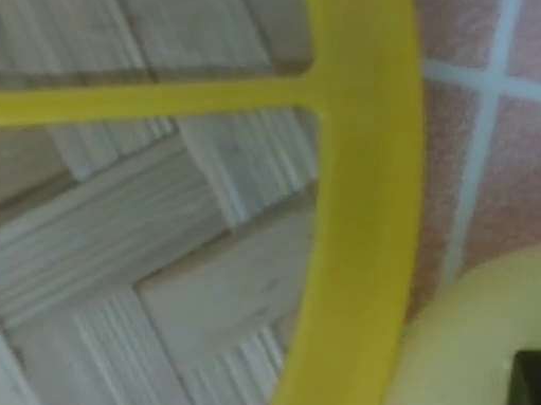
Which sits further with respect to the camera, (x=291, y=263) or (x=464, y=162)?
(x=464, y=162)

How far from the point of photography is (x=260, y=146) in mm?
118

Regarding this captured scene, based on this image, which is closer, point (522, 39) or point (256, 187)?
point (256, 187)

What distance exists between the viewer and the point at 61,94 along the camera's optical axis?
113 mm

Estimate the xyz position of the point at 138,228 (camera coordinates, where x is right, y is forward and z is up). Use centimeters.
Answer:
(-1.6, 11.6, -0.3)

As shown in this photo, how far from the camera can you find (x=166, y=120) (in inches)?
4.54

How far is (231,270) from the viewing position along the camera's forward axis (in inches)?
4.68

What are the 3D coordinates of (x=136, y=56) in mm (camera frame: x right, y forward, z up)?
(-16, 114, 17)

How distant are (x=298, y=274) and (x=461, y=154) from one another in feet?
0.120

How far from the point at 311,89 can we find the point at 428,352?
3.7cm

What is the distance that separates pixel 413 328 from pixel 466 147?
3.1 cm

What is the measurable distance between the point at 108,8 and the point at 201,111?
0.016m

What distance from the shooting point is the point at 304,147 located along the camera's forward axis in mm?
119

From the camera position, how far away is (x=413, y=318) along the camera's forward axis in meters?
0.141

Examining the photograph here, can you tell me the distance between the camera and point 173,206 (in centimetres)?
11.6

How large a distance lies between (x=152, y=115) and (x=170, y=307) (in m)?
0.024

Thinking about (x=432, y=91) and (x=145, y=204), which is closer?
(x=145, y=204)

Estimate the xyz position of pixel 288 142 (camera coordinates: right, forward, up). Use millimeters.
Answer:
(2, 118, 8)

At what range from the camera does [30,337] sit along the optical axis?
0.115 metres

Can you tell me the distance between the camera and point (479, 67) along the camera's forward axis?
0.141m

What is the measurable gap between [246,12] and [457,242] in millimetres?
51
